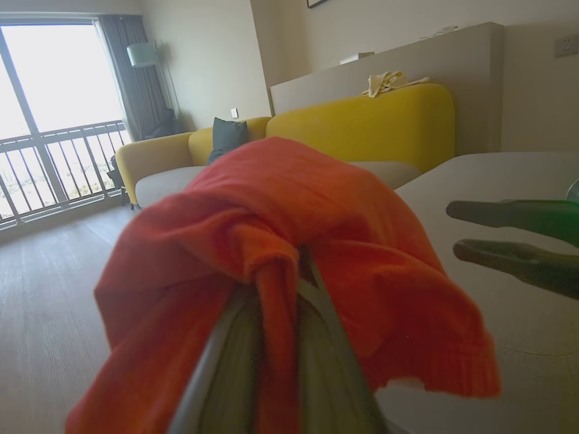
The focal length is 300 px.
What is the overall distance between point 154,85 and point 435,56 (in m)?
2.928

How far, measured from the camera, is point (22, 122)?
2622 mm

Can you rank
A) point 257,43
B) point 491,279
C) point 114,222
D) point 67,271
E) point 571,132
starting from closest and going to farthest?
point 491,279
point 571,132
point 67,271
point 257,43
point 114,222

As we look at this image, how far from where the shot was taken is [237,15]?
2083 millimetres

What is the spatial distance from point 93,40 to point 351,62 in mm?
2867

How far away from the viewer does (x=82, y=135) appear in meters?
2.957

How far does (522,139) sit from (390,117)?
2.120ft

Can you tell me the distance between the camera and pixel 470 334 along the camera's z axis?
111 millimetres

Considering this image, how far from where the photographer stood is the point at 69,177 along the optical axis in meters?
2.933

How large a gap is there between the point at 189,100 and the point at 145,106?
1.879 feet

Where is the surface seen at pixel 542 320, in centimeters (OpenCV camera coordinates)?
(31.5, 13.0, 36.3)

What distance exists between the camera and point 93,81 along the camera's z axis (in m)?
2.963

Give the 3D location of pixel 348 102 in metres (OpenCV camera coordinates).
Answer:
(0.288, -0.564, 1.445)

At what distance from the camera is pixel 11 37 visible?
2.466 meters

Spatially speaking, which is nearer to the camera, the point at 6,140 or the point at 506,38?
the point at 506,38

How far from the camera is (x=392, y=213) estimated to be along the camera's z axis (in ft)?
0.424

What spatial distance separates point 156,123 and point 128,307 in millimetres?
3594

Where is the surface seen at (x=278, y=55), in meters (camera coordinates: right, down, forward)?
(-0.080, -1.198, 2.155)

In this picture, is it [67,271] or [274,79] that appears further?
[274,79]

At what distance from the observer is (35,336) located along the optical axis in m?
1.145

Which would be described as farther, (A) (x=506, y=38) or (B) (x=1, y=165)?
(B) (x=1, y=165)

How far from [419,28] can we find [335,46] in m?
0.561

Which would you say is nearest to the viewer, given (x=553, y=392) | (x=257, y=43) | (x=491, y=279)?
(x=553, y=392)
